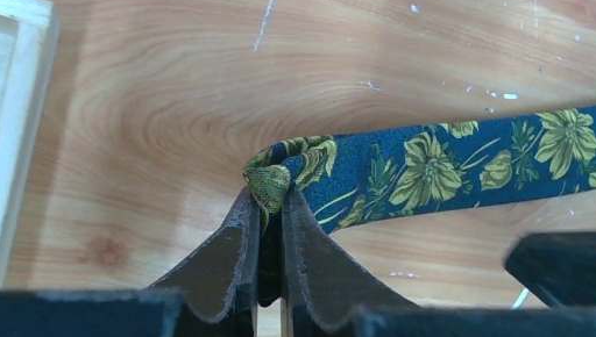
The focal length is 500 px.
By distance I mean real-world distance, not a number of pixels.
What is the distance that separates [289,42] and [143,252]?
0.10 m

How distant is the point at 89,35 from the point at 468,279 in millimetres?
205

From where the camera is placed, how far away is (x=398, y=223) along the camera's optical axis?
233 mm

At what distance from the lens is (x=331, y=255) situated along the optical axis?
0.10 meters

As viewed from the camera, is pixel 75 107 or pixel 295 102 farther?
pixel 295 102

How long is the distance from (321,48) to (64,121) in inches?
4.02

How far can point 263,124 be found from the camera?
0.20 m

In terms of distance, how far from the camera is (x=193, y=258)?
9.4cm

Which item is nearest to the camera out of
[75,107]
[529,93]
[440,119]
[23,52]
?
[23,52]

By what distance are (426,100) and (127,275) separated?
0.482 feet

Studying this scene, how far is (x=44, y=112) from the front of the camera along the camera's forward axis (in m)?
0.17

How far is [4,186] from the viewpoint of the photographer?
0.382ft

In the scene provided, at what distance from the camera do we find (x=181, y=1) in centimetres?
17.9

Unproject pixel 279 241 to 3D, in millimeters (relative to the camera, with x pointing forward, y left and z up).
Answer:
(105, 4, -15)

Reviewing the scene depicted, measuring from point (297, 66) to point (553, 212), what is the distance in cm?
16.7

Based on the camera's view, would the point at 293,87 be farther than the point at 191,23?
Yes

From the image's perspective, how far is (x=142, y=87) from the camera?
17.8 centimetres

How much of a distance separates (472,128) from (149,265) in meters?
0.15

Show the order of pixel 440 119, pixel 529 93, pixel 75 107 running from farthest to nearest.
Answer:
1. pixel 529 93
2. pixel 440 119
3. pixel 75 107

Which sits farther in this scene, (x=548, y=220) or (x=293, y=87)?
(x=548, y=220)

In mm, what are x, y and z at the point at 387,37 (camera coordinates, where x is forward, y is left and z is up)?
(216, -38, 57)

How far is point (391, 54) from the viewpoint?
0.717ft

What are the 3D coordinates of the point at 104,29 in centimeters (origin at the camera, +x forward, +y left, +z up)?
(16.9, 6.7, 4.8)
